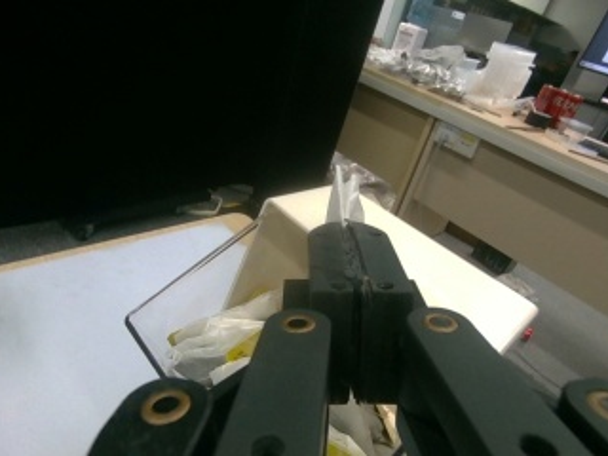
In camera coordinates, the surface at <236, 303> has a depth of 24 cm.
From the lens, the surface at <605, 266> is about 128 cm away.
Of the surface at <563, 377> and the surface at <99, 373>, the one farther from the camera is the surface at <563, 377>.
